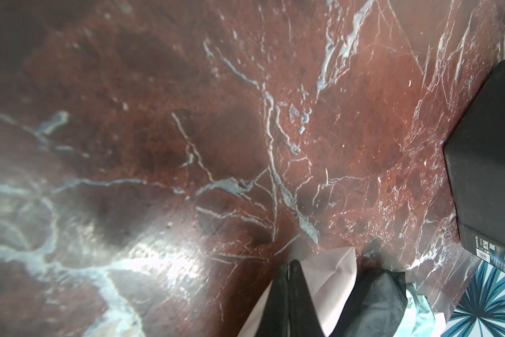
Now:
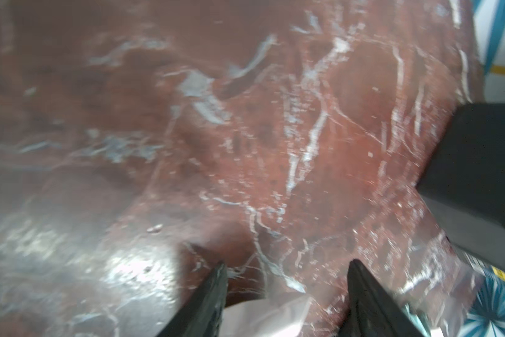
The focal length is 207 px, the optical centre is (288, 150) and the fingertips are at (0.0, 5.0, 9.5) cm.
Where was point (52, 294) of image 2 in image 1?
out of view
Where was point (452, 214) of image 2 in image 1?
[485, 175]
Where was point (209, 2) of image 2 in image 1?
out of view
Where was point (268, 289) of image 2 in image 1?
[277, 225]
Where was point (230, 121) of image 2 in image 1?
out of view
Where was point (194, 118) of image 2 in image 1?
out of view
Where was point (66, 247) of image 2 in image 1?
out of view
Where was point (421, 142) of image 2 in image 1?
[457, 93]
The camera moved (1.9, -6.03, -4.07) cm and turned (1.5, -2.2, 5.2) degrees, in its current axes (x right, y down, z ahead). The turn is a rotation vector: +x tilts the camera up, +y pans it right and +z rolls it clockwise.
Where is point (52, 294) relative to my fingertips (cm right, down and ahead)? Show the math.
In image 1: out of view, so can't triangulate
Depth ~ 9.9 cm
Right of the camera ~ -11.3 cm
Down from the camera ~ 6.5 cm
Offset = (right, down, depth) - fingertips = (-11.3, 6.5, 9.9) - (0.0, 5.0, 9.5) = (-11.3, 1.5, 0.4) cm
Between the fingers? no
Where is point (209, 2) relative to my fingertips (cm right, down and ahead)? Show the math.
In image 1: out of view, so can't triangulate
Depth ~ 10.8 cm
Right of the camera ~ -4.1 cm
Down from the camera ~ -7.3 cm
Offset = (right, down, depth) - fingertips = (-4.1, -7.3, 10.8) - (0.0, 5.0, 9.5) = (-4.1, -12.3, 1.3) cm
Between the fingers? no
